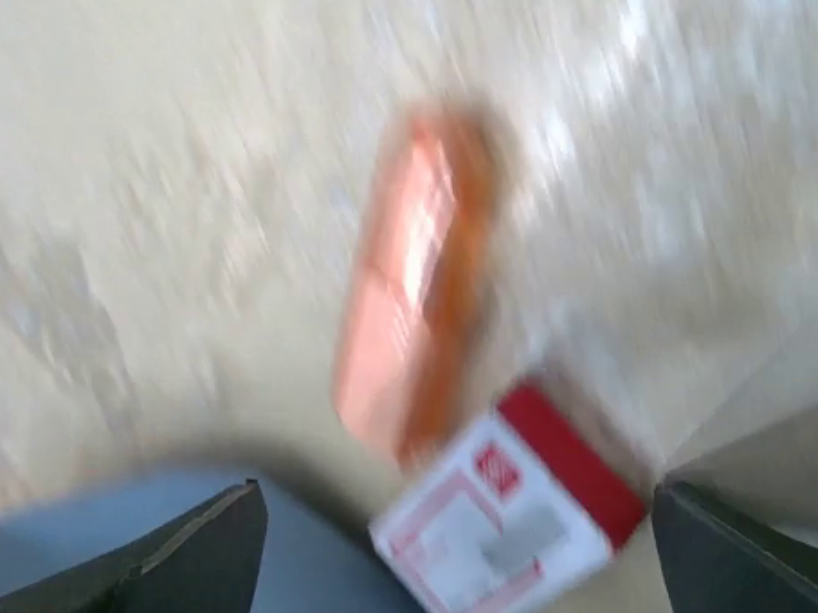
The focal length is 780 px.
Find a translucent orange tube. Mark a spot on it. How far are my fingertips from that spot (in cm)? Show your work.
Where the fingertips would meet: at (461, 499), depth: about 14.6 cm
Translucent orange tube: at (418, 269), depth: about 15.6 cm
Forward = object depth - fingertip depth = 15.6 - 14.6 = 1.0 cm
Right of the fingertips: about -0.9 cm
Down from the fingertips: about -4.3 cm
Distance = sqrt(forward^2 + right^2 + down^2) = sqrt(1.0^2 + (-0.9)^2 + (-4.3)^2) = 4.5 cm
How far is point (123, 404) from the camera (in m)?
0.307
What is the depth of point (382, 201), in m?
0.157
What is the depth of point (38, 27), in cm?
23.9
